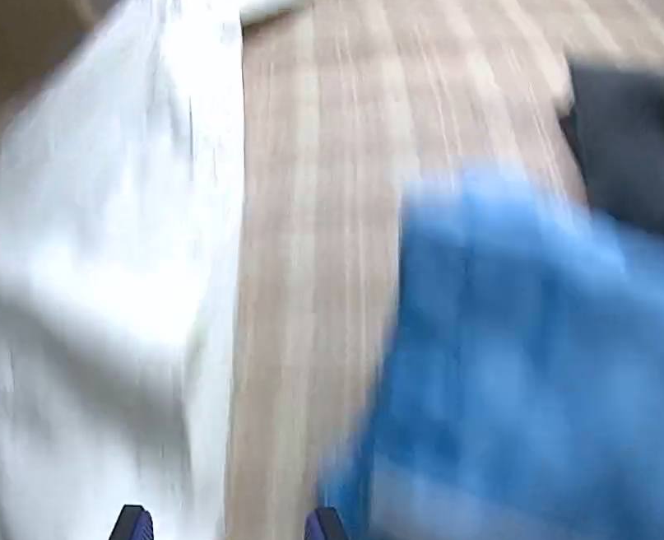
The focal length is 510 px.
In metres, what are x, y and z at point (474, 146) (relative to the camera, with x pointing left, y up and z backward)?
(-0.068, 0.059, -0.229)

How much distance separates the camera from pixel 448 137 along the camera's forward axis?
23.5cm

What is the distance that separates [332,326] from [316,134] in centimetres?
10.8

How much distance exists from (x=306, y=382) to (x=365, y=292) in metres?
0.043

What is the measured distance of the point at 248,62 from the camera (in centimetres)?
31.0

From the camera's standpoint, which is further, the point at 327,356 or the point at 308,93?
the point at 308,93

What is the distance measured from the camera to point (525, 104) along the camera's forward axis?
0.771 ft

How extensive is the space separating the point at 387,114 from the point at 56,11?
11.26 inches

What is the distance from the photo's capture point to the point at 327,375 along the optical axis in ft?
0.632

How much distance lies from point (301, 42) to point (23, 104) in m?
0.272

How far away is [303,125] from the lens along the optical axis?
0.264m

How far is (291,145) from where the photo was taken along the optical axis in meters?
0.259

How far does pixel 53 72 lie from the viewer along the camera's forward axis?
376 mm

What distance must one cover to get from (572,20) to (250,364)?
28.0cm

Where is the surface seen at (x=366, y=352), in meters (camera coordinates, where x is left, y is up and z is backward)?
(-0.013, -0.031, -0.193)

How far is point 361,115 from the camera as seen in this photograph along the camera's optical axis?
25.7 centimetres

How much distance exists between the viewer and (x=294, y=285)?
0.708ft

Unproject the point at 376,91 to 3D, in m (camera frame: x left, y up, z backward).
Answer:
(-0.027, 0.097, -0.264)

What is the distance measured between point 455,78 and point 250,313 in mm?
166
